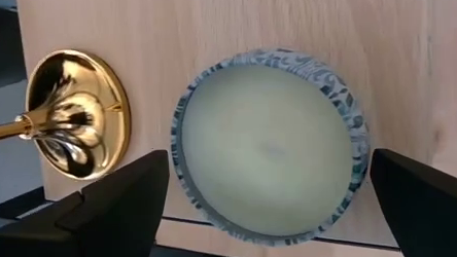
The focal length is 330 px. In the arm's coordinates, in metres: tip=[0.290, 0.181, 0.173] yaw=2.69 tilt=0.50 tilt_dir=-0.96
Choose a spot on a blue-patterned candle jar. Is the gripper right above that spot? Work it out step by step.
Blue-patterned candle jar: at (266, 145)
Spot straight below the gripper: (269, 161)
Gap right in the picture ≈ 0.003 m
Gap up in the picture ≈ 0.008 m
Picture right, in the arm's axes = (cos(yaw), sin(yaw)) = (cos(2.69), sin(2.69)) = (-0.900, 0.436)
Picture up, in the arm's axes = (-sin(yaw), cos(yaw)) = (-0.436, -0.900)
Move = gap right * picture right + gap up * picture up = 0.003 * (-0.900, 0.436) + 0.008 * (-0.436, -0.900) = (-0.006, -0.006) m
New position = tip + move = (0.290, 0.181) + (-0.006, -0.006) = (0.284, 0.175) m
Distance to move = sqrt((-0.006)^2 + (-0.006)^2) = 0.008 m
Lined up (within 0.02 m)? 0.008 < 0.02, so yes
